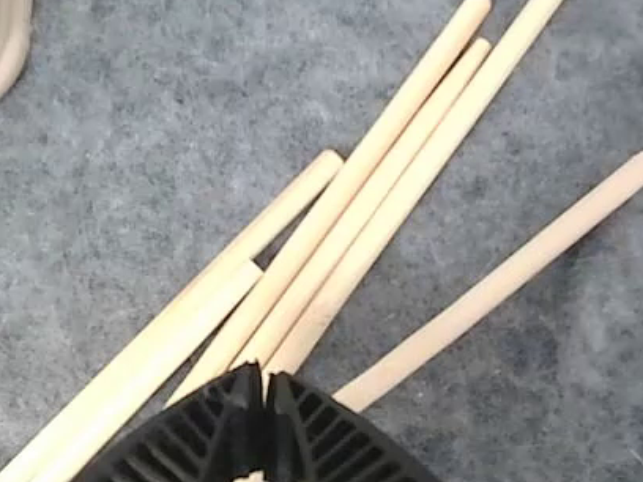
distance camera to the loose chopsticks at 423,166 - 14.2 cm
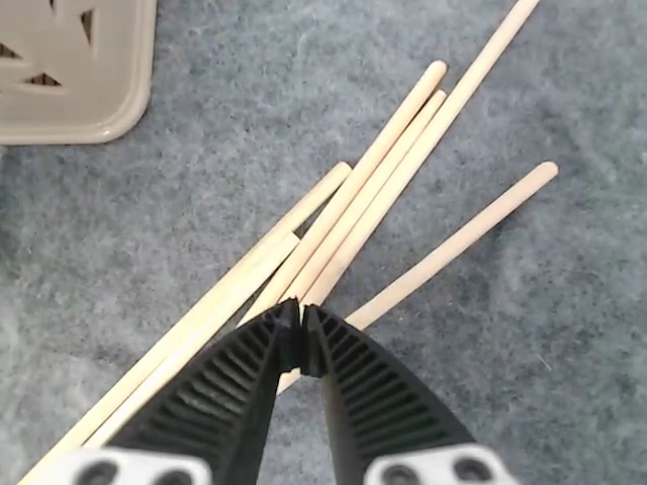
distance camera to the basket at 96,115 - 14.3 cm
